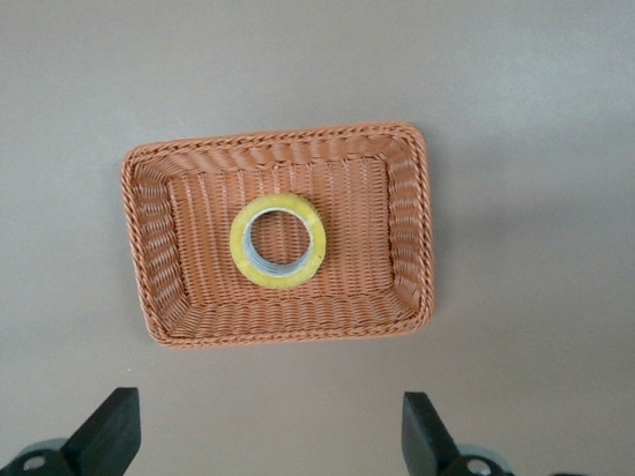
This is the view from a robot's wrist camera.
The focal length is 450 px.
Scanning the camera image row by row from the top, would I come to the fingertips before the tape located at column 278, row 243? no
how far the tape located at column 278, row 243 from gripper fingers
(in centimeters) 41.7cm
